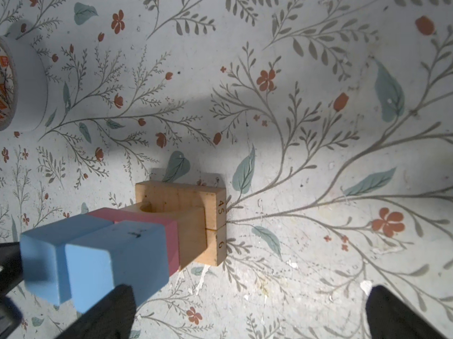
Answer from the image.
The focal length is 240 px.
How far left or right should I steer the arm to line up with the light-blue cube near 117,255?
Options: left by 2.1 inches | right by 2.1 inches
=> left by 2.1 inches
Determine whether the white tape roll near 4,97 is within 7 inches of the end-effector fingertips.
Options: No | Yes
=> No
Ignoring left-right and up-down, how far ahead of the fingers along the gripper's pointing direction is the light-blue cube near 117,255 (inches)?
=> 0.4 inches.
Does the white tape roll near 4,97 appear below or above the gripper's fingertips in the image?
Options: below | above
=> above
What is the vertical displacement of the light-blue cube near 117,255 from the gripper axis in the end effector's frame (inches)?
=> Up by 0.5 inches.
